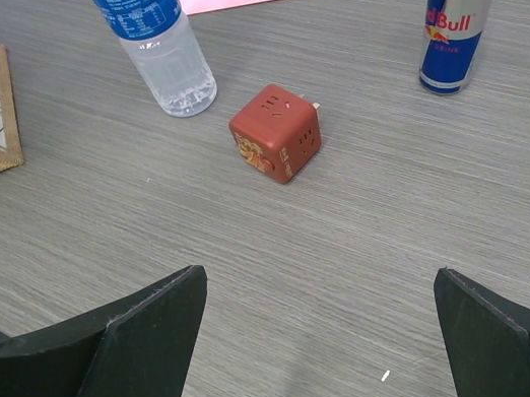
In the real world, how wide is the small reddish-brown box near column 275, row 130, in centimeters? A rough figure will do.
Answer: About 7 cm, judging by the image.
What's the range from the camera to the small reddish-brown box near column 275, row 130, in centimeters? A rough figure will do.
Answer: The camera is 32 cm from the small reddish-brown box near column 275, row 130.
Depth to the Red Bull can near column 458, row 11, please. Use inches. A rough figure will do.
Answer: Roughly 12 in.
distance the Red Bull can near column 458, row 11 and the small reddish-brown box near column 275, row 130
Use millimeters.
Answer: Around 175 mm, point to point.
